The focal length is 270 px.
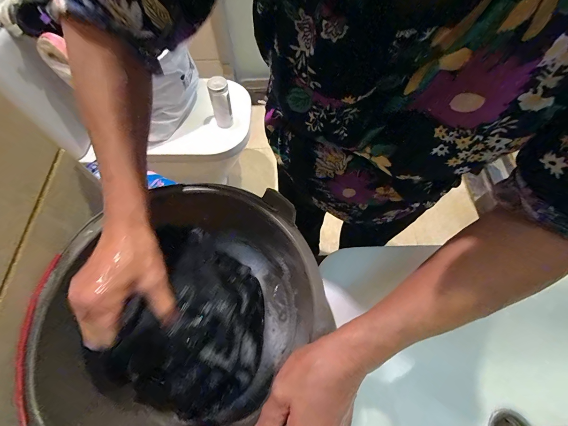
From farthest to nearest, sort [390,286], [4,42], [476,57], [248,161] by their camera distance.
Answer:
[248,161] > [4,42] > [390,286] > [476,57]

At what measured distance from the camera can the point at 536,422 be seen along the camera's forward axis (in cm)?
37.8

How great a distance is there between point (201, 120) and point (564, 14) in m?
0.90

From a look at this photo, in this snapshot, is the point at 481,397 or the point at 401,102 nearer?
the point at 401,102

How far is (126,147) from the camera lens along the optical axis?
0.24 metres

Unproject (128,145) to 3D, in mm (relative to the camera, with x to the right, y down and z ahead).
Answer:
(-138, -60, 243)

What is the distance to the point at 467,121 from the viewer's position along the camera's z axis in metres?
0.20

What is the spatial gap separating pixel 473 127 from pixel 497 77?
0.126 ft

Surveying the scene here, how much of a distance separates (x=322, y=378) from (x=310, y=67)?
0.789 feet

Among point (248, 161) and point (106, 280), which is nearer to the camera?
point (106, 280)

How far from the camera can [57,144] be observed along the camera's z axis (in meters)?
0.85

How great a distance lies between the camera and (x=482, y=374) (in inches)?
16.24

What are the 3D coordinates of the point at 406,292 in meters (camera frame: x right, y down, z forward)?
(0.104, 0.067, 0.231)

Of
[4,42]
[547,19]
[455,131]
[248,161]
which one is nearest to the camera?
[547,19]

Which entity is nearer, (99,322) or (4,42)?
(99,322)

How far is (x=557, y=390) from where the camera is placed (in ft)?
1.25

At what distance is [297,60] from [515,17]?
0.14 m

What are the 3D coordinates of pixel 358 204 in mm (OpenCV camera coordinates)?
(111, -13, 406)

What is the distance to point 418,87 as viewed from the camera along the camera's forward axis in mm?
197

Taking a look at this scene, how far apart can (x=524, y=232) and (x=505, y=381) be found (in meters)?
0.33

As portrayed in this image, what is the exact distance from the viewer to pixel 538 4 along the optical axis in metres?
0.14

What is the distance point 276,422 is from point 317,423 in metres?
0.04

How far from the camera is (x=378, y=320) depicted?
0.22m
